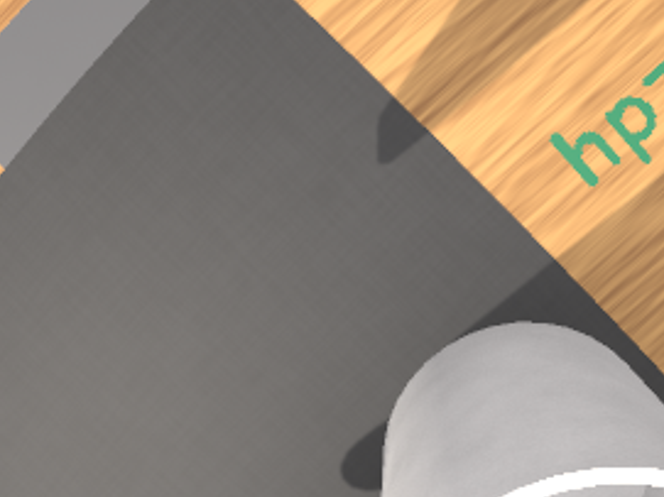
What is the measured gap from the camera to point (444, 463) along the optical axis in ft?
0.577

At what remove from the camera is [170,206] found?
259 millimetres

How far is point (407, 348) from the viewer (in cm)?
25.9

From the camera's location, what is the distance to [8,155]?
0.261m

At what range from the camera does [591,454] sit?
149 millimetres
